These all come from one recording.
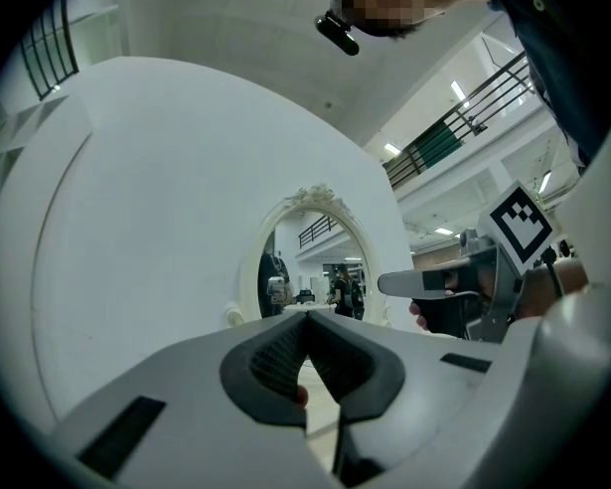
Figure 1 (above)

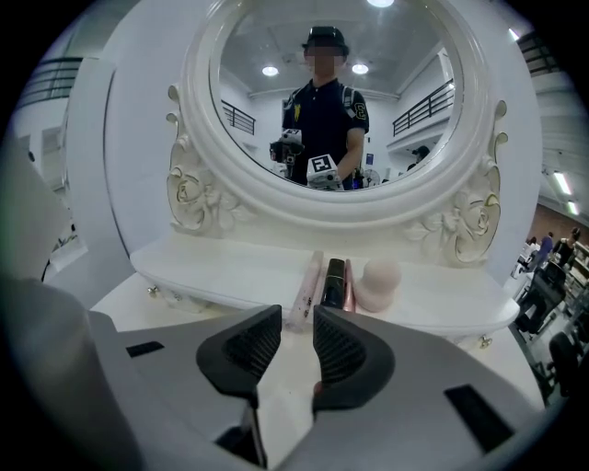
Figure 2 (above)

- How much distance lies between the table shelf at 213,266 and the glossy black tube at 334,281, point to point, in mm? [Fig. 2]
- ~164mm
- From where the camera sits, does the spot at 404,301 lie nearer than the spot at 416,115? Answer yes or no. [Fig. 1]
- Yes
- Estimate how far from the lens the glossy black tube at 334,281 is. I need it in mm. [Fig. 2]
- ~137mm
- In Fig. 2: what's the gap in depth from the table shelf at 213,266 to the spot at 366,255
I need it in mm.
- ~29mm
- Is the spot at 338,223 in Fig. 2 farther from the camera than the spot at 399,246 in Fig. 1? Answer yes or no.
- No
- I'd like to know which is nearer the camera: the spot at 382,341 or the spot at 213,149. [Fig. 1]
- The spot at 382,341
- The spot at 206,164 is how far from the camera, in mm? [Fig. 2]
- ~182mm
